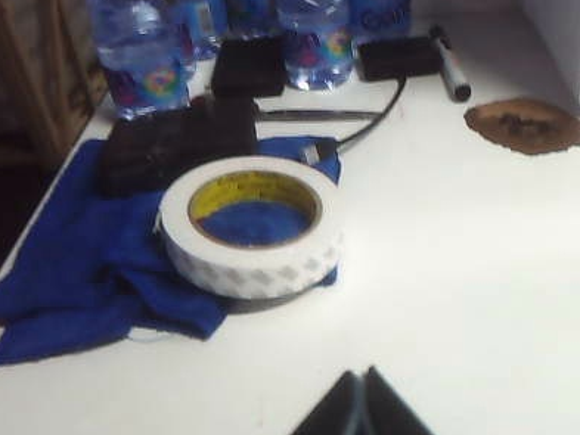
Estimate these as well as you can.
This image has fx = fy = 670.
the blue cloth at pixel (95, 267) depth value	18in
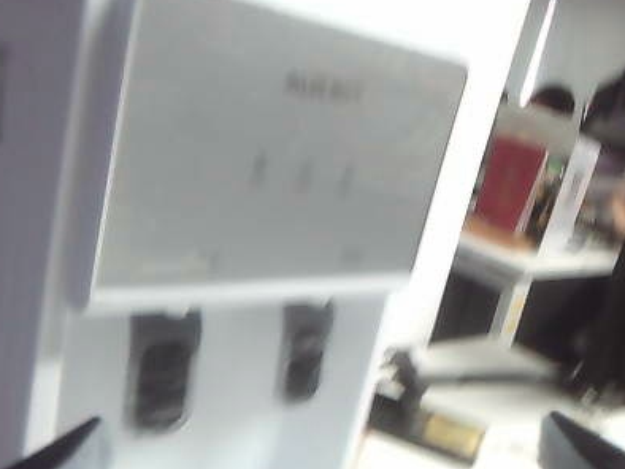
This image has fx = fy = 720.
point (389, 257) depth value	19in
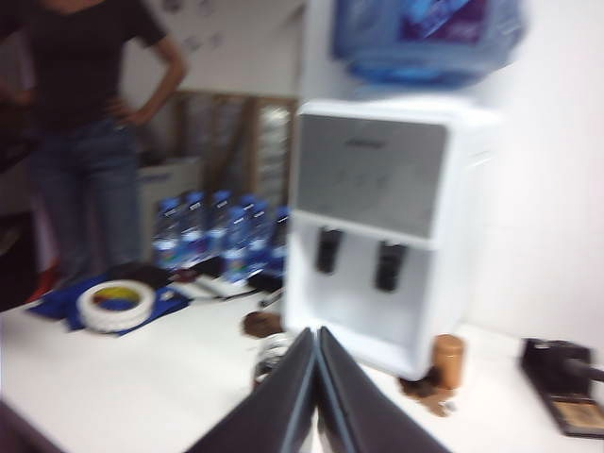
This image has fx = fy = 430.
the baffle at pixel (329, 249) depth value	27in
